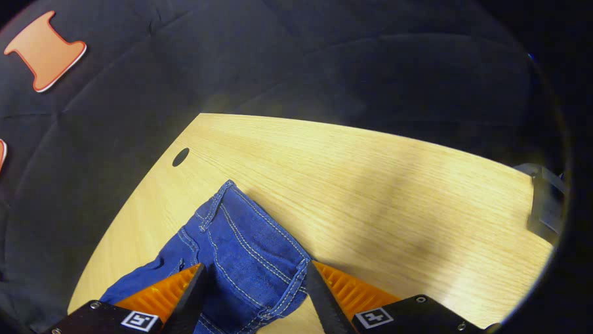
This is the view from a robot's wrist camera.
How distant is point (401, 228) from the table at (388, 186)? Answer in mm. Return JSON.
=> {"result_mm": 44}
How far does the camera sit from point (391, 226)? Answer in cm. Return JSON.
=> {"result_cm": 15.2}
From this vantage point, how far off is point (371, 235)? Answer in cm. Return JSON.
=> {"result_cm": 15.4}
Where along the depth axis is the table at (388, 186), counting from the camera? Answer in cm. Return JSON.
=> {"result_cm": 17.4}
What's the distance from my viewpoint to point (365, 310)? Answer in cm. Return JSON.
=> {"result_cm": 7.7}
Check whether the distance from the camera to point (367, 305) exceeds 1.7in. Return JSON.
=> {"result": true}
